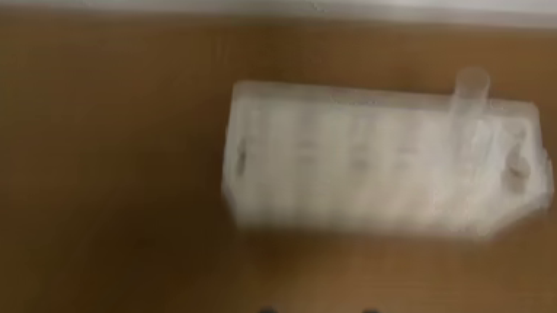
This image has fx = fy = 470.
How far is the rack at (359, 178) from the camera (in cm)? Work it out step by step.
True size ≈ 18.1 cm
Edge pixels: (225, 149), (549, 162)
Size in the image = √((549 − 225)² + (162 − 149)²) = 324 px
Depth = focal length × true size ÷ size in the image = 470 × 18.1 ÷ 324 = 26.3 cm
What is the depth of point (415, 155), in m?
0.26
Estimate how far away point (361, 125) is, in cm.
26.2
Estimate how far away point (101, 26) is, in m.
0.38
